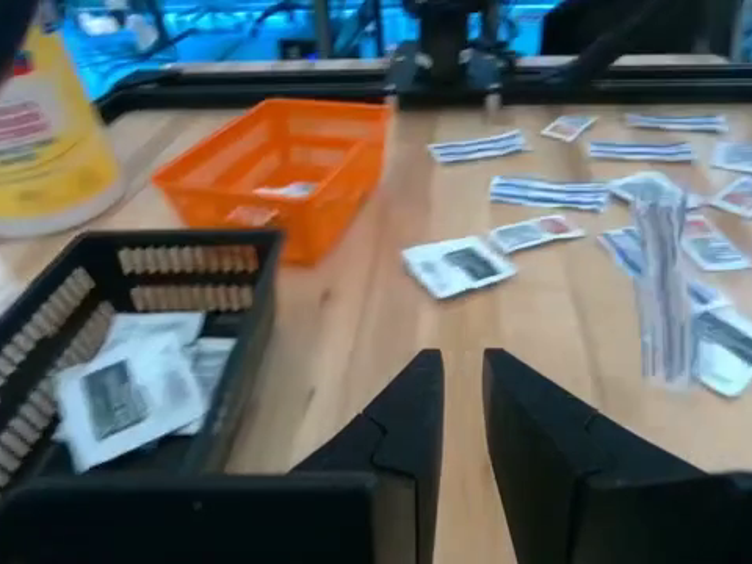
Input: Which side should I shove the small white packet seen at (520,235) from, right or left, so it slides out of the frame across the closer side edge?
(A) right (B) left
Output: (B) left
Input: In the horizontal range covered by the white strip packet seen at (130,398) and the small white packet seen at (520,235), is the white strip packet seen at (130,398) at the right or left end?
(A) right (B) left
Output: (B) left
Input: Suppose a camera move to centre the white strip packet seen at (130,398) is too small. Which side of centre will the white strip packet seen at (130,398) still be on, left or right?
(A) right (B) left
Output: (B) left
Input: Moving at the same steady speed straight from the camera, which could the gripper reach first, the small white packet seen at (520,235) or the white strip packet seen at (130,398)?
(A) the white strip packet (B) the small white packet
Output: (A) the white strip packet
